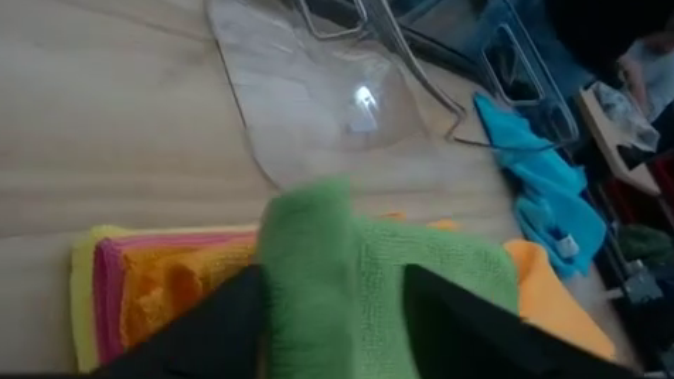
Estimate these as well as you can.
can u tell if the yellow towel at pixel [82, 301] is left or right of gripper Left
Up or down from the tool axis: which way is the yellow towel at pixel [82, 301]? Down
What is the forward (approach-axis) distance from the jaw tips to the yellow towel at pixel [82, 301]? Approximately 40 millimetres
